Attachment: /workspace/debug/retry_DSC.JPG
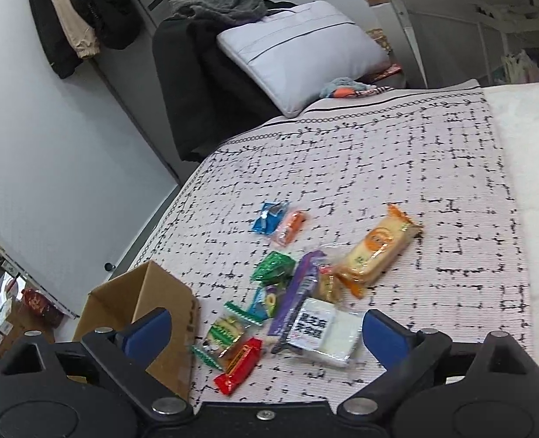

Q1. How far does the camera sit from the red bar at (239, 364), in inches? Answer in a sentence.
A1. In this image, the depth of the red bar at (239, 364) is roughly 12.3 inches.

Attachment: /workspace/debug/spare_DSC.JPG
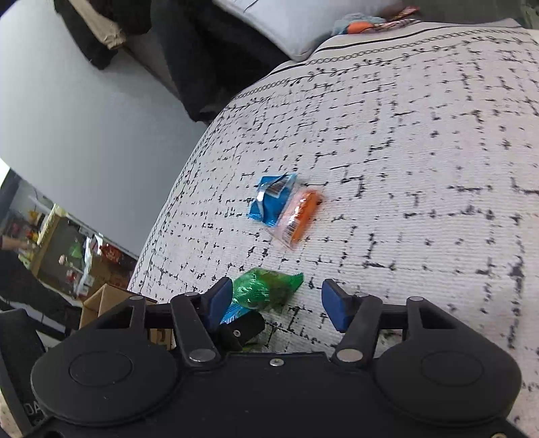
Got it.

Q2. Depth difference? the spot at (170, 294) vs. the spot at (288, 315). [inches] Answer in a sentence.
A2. Depth-wise, the spot at (170, 294) exceeds the spot at (288, 315) by 5.1 inches.

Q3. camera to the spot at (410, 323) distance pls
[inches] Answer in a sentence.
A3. The z-distance from the camera to the spot at (410, 323) is 2.7 inches.

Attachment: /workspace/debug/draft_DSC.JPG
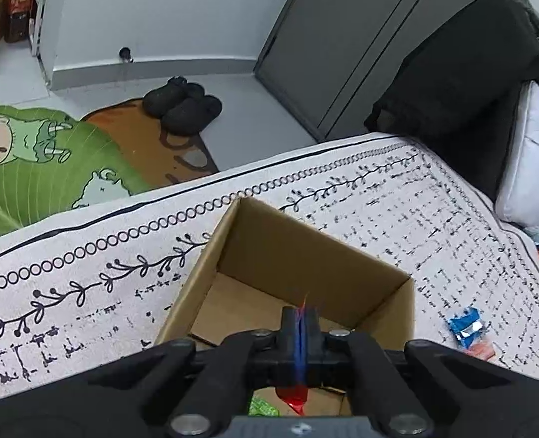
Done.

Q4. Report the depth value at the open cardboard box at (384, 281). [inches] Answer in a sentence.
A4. The open cardboard box at (384, 281) appears at a camera distance of 11.0 inches.

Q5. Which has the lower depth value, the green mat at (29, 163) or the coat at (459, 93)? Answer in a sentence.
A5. Looking at the green mat at (29, 163) and the coat at (459, 93), what sits nearer the lens is the coat.

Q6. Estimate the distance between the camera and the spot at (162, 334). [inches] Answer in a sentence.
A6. The z-distance from the camera to the spot at (162, 334) is 7.3 inches.

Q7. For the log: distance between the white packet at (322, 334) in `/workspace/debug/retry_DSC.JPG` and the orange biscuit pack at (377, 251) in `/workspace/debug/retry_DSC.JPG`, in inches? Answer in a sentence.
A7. The actual distance between the white packet at (322, 334) in `/workspace/debug/retry_DSC.JPG` and the orange biscuit pack at (377, 251) in `/workspace/debug/retry_DSC.JPG` is close to 4.0 inches.

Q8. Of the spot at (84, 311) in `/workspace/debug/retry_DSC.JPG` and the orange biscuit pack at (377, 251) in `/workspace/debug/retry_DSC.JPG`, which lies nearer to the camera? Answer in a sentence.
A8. Looking at the spot at (84, 311) in `/workspace/debug/retry_DSC.JPG` and the orange biscuit pack at (377, 251) in `/workspace/debug/retry_DSC.JPG`, the camera sits closer to the orange biscuit pack at (377, 251) in `/workspace/debug/retry_DSC.JPG`.

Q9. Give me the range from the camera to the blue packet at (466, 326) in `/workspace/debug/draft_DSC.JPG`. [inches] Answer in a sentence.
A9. From where the picture was taken, the blue packet at (466, 326) in `/workspace/debug/draft_DSC.JPG` is about 14.9 inches away.

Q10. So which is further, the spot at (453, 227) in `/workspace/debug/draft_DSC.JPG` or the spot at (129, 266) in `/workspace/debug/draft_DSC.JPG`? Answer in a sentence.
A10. For the spot at (453, 227) in `/workspace/debug/draft_DSC.JPG` versus the spot at (129, 266) in `/workspace/debug/draft_DSC.JPG`, the deeper object is the spot at (453, 227) in `/workspace/debug/draft_DSC.JPG`.

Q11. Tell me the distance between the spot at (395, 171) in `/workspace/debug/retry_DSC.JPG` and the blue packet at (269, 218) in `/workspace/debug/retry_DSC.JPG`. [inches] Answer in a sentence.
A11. The distance separating the spot at (395, 171) in `/workspace/debug/retry_DSC.JPG` and the blue packet at (269, 218) in `/workspace/debug/retry_DSC.JPG` is roughly 7.5 inches.

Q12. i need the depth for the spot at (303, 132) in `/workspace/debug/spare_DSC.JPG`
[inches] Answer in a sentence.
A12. The range from the camera to the spot at (303, 132) in `/workspace/debug/spare_DSC.JPG` is 11.6 inches.

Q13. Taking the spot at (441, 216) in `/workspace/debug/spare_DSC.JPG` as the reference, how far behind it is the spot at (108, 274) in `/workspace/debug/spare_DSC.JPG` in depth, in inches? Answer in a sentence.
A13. The spot at (108, 274) in `/workspace/debug/spare_DSC.JPG` is more remote from the camera than the spot at (441, 216) in `/workspace/debug/spare_DSC.JPG` by 47.6 inches.

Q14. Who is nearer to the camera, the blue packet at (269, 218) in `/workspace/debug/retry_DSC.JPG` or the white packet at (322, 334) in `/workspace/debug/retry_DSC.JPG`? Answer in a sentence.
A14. When the blue packet at (269, 218) in `/workspace/debug/retry_DSC.JPG` and the white packet at (322, 334) in `/workspace/debug/retry_DSC.JPG` are compared by distance to the camera, the closer is the white packet.

